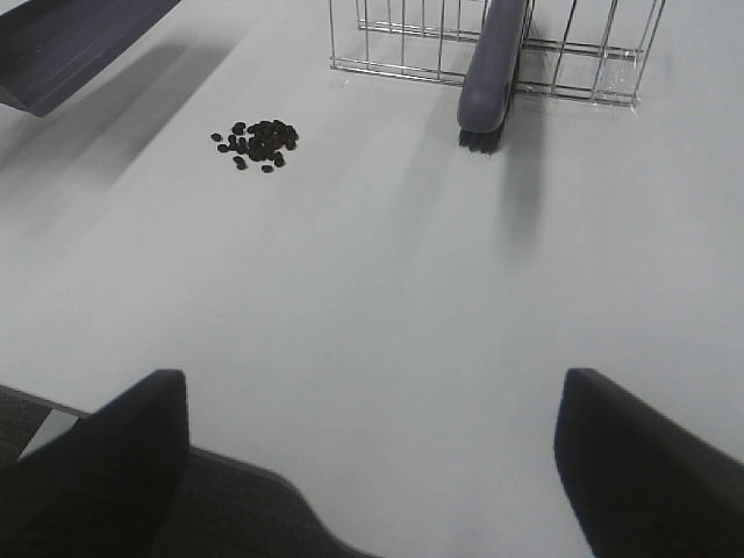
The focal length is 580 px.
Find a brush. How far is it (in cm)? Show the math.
Position in the image: (488, 70)
Opposite edges: (468, 67), (515, 79)
Size in pixels = sqrt((515 - 468)^2 + (79 - 67)^2) = 49 px
True size: about 3.2 cm
Distance from the camera = focal length * true size / size in pixels = 580 * 3.2 / 49 = 37.9 cm
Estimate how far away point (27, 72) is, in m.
0.455
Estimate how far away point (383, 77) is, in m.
0.585
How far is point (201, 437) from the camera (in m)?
0.355
